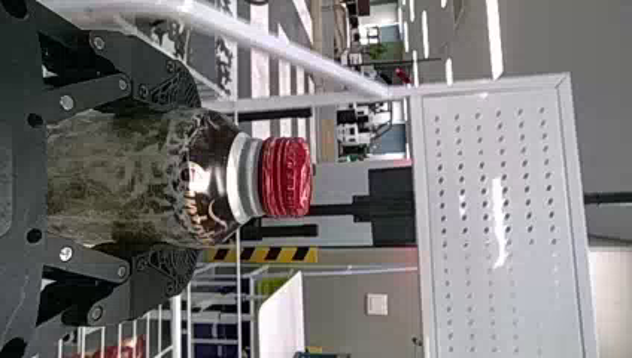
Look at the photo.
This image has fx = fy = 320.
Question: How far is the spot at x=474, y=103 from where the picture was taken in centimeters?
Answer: 41 centimetres.

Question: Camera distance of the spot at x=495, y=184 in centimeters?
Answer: 40 centimetres.

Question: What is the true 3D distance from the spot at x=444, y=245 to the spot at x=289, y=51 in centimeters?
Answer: 29 centimetres.

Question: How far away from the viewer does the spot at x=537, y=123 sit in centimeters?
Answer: 39 centimetres.

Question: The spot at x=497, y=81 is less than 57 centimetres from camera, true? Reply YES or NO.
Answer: YES.

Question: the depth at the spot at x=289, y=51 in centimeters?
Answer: 30 centimetres.

